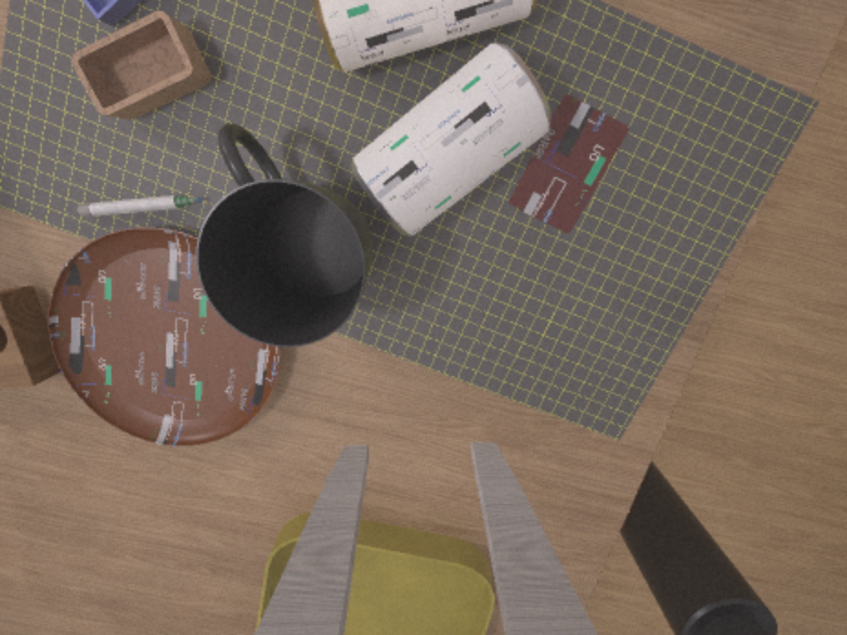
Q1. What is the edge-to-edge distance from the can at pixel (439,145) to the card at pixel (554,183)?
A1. Roughly 1.6 centimeters

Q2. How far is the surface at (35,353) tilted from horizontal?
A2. Roughly 90°

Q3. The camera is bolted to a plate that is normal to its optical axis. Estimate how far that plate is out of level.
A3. Roughly 17°

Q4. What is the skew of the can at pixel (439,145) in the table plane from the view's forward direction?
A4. Roughly 51°

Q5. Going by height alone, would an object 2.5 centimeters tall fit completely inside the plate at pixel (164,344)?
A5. No

